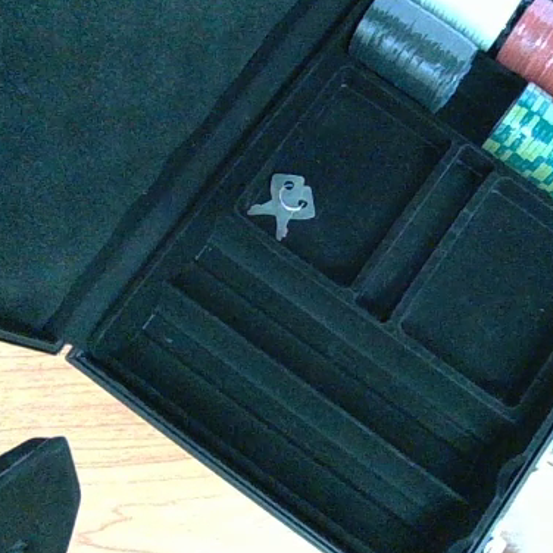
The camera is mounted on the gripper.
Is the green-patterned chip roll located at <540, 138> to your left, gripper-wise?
nope
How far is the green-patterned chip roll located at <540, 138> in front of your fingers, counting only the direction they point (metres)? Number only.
0.20
